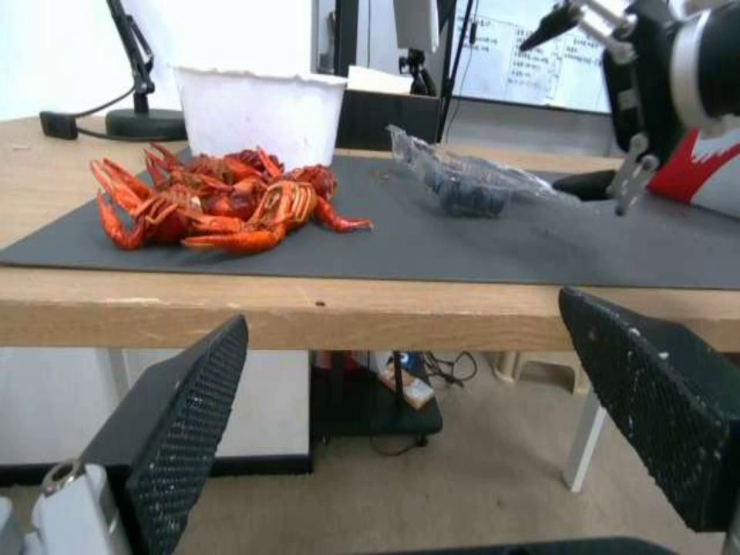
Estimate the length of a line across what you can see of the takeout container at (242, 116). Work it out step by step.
True size: about 18.6 cm
Opposite edges: (184, 113), (337, 123)
Apparent size = sqrt((337 - 184)^2 + (123 - 113)^2) = 153 px
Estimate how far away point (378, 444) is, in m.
1.236
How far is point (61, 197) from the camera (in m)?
0.350
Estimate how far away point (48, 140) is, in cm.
54.5
